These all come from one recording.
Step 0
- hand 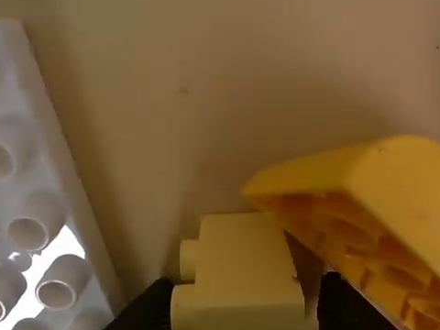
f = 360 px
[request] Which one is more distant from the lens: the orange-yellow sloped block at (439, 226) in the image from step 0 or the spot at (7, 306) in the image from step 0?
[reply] The spot at (7, 306) in the image from step 0.
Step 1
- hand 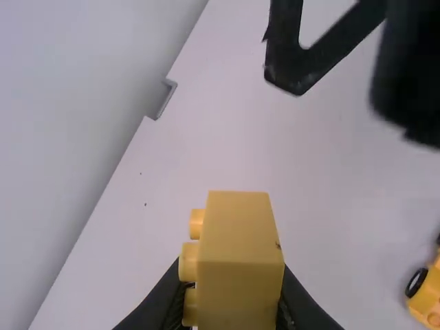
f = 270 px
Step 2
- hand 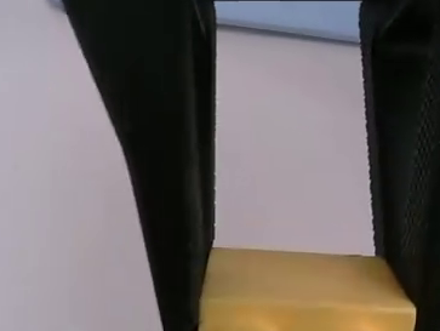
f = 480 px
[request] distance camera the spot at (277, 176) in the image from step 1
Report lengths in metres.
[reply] Approximately 0.30 meters.
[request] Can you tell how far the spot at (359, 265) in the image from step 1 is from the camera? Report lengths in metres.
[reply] Approximately 0.24 meters.
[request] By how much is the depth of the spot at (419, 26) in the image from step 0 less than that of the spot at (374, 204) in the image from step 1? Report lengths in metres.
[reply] 0.17 meters.
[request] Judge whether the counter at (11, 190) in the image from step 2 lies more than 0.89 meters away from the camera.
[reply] No.
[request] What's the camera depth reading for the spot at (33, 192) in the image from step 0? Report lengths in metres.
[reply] Approximately 0.08 meters.
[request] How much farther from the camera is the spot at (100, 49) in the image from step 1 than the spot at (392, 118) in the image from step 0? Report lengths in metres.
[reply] 0.27 meters.
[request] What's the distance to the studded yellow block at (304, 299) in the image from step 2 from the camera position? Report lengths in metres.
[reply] Approximately 0.07 meters.
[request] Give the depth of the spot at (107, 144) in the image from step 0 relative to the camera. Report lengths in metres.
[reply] Approximately 0.09 meters.
